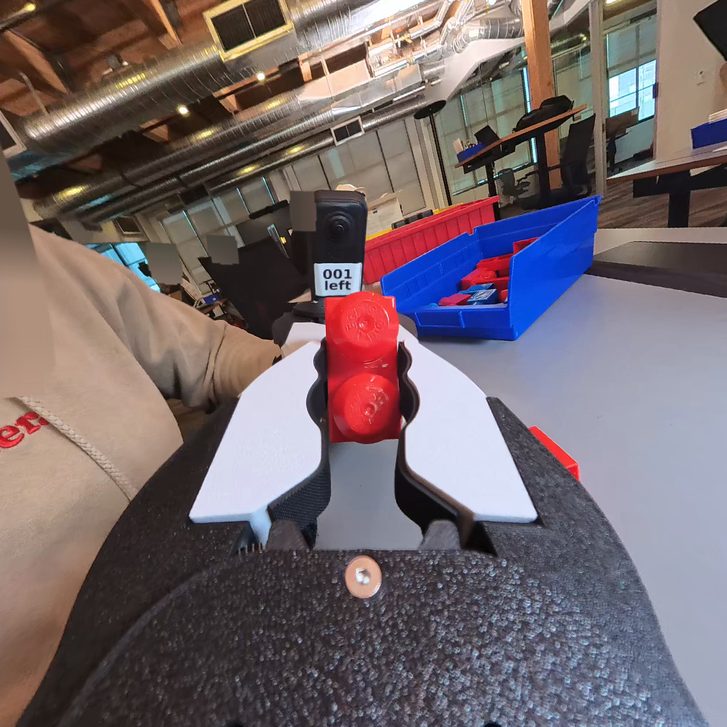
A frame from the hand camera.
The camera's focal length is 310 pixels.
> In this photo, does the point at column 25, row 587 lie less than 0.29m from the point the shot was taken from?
yes
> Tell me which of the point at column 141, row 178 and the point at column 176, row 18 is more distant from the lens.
the point at column 141, row 178
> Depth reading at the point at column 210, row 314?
about 4.50m
